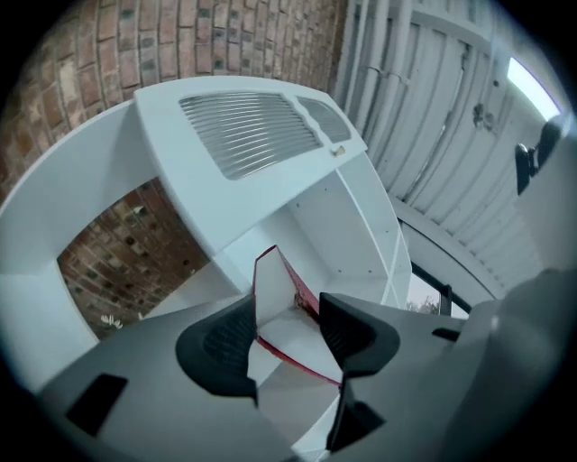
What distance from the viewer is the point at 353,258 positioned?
0.447 metres

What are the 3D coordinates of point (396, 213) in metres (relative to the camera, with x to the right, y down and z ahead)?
(1.282, -0.171, 1.351)

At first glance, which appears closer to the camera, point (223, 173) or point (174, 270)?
point (223, 173)

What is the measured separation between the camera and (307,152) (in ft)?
0.791

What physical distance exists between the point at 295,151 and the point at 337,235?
303 millimetres

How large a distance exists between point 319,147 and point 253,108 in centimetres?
16.3

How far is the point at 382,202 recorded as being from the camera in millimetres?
567

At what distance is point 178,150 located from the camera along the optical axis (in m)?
0.123

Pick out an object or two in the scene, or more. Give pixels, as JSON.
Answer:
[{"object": "book", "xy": [276, 299]}]

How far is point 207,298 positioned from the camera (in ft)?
2.338

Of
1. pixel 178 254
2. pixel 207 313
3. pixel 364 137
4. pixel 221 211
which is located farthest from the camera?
pixel 364 137

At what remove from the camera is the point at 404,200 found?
1358 mm

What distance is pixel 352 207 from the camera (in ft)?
1.145

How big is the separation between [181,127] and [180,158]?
5.3 centimetres

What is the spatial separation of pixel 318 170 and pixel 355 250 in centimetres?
30.6

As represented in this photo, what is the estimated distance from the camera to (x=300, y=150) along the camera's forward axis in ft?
0.800

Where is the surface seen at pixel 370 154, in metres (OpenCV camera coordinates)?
(0.729, -0.638, 0.994)

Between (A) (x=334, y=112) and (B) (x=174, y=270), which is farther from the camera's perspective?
(B) (x=174, y=270)
